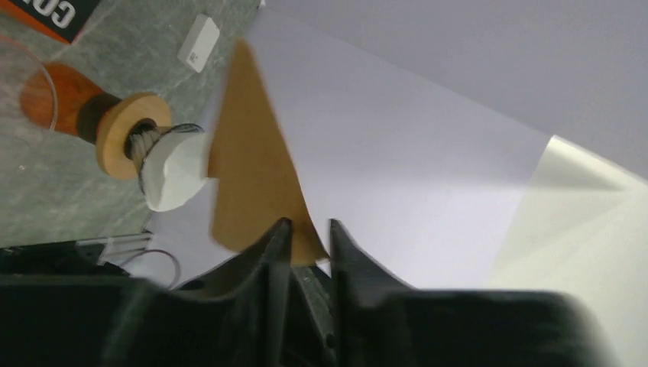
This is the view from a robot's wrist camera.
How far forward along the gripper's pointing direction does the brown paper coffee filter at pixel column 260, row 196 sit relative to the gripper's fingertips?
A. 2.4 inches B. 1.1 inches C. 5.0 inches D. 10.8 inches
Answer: B
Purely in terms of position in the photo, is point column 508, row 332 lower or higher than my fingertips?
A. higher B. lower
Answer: B
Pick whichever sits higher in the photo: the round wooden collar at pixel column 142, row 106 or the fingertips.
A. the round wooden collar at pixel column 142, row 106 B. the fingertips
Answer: A
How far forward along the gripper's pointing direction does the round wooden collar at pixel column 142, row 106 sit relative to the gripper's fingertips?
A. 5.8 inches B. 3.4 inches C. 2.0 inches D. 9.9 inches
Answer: D
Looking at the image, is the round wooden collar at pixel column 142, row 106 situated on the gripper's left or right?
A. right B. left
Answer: B
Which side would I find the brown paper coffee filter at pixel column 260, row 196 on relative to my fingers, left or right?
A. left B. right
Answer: A
